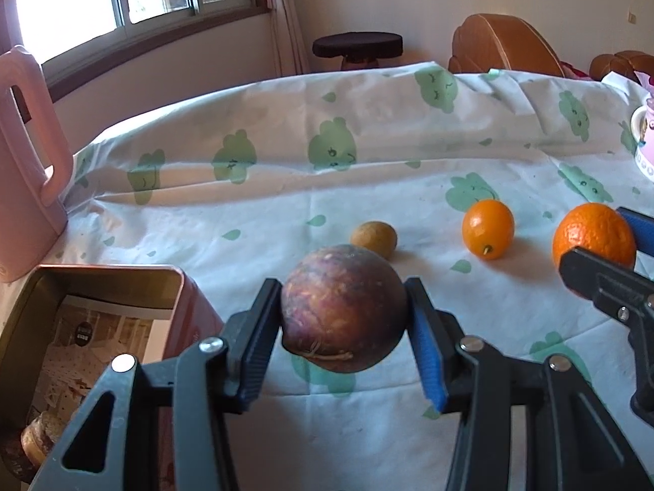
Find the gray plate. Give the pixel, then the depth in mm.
I don't see the gray plate anywhere in the frame.
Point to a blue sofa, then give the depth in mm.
No blue sofa in view, so I can't say.
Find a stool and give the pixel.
column 357, row 45
